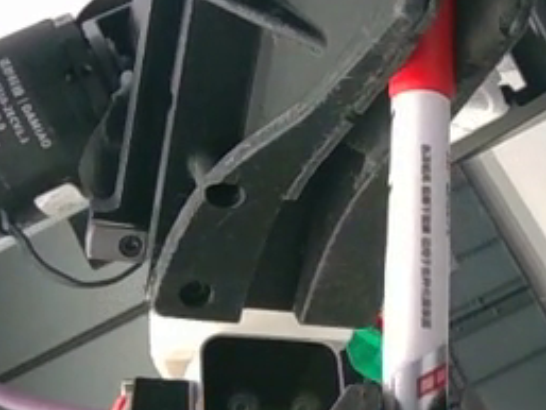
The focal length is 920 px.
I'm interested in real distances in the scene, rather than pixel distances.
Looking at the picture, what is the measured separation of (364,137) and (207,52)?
0.040m

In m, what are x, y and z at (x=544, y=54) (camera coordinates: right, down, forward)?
(0.156, -0.087, 0.519)

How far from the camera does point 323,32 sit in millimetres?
177

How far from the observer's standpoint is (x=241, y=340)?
0.262 m

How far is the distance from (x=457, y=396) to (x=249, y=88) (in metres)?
0.106

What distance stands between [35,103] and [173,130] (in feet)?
0.285

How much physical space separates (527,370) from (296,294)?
7.003ft

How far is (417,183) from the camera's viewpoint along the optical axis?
0.463 feet

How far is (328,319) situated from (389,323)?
0.103m

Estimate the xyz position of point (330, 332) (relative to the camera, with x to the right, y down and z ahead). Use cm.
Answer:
(1.7, 3.7, 26.7)

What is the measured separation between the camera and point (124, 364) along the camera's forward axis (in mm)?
3237

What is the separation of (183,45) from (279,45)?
0.024 m

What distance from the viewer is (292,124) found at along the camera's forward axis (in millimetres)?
181

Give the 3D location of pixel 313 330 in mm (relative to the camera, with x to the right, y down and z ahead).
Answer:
(12, 36, 265)

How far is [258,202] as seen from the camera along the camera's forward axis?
20.6cm

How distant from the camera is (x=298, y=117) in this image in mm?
179

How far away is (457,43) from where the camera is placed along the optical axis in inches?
6.28

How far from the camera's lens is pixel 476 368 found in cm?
229.8
